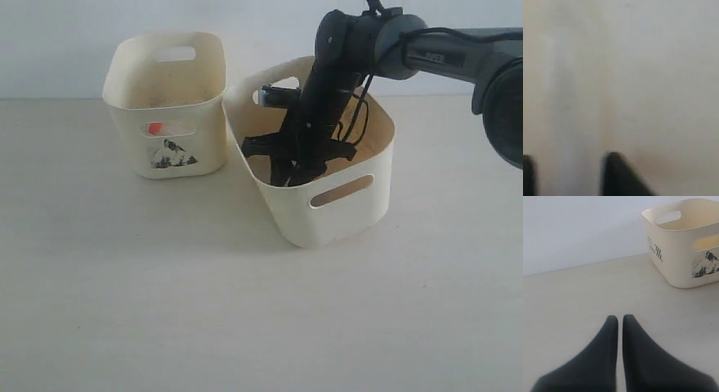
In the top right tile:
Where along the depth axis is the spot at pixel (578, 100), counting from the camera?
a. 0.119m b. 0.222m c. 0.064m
a
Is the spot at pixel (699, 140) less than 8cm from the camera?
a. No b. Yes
a
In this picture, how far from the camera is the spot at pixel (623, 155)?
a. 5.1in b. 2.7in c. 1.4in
a
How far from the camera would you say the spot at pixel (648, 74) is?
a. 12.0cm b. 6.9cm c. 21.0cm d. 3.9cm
a
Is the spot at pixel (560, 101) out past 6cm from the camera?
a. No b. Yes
b
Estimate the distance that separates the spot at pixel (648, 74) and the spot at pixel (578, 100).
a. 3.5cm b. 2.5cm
b
